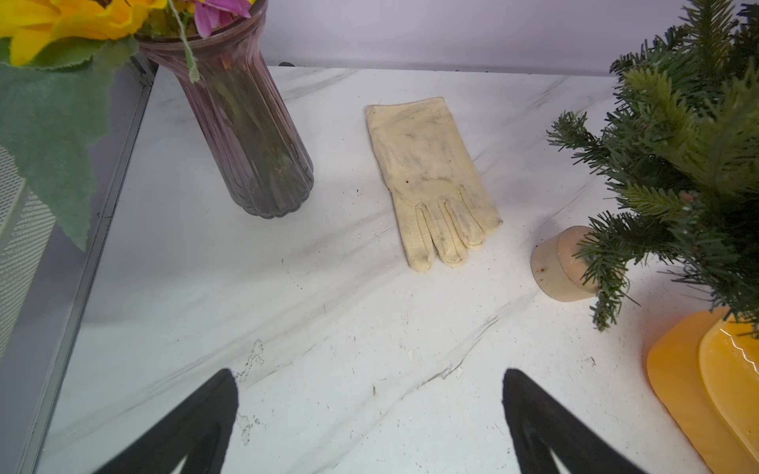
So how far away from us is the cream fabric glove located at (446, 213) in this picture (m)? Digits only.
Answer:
0.353
